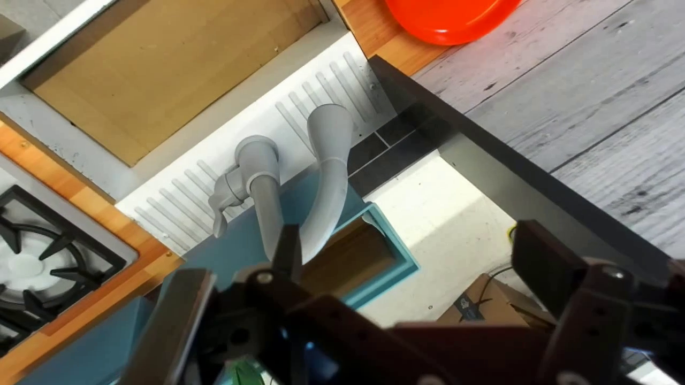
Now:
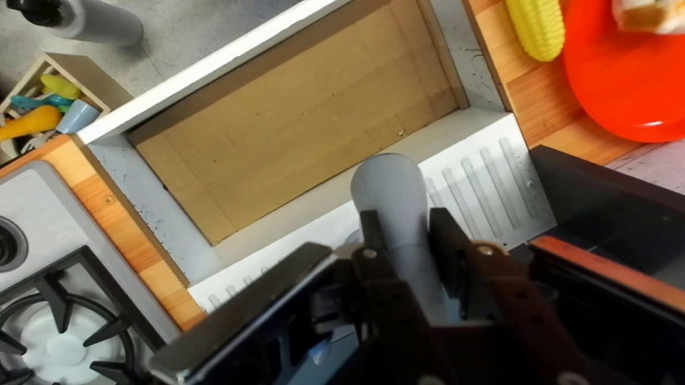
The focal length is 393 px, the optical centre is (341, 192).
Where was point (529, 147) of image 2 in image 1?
[367, 58]
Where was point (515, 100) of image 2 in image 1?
[350, 20]
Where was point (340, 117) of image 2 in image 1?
[218, 42]
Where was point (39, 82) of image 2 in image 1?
out of view
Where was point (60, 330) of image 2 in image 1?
[15, 252]
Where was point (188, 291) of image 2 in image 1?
[115, 206]
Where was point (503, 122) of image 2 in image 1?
[344, 39]
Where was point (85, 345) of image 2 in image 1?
[41, 259]
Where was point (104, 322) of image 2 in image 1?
[50, 240]
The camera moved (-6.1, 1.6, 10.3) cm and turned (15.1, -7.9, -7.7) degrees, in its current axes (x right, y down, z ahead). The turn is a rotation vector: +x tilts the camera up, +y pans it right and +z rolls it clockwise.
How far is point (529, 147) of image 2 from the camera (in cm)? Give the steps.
Same point in image 1: (367, 58)
Lens distortion: small
Corrected for the turn = (367, 58) rotated by (-15.1, 7.9, 7.7) degrees = (430, 173)
Parallax in x = 430 - 529 = -99 px
Pixels from centre = 430 - 341 = 89 px
Depth = (focal length × move right - pixels from centre × move ahead) / parallax = (393 × (-6.1) - 89 × 10.3) / (-99) = (-2397.3 - 916.7) / (-99) = -3314 / (-99) = 33.5 cm
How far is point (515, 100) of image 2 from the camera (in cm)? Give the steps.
Same point in image 1: (350, 20)
Lens distortion: small
Corrected for the turn = (350, 20) rotated by (-15.1, 7.9, 7.7) degrees = (417, 137)
Parallax in x = 417 - 515 = -98 px
Pixels from centre = 417 - 341 = 76 px
Depth = (focal length × move right - pixels from centre × move ahead) / parallax = (393 × (-6.1) - 76 × 10.3) / (-98) = (-2397.3 - 782.8) / (-98) = -3180.1 / (-98) = 32.4 cm
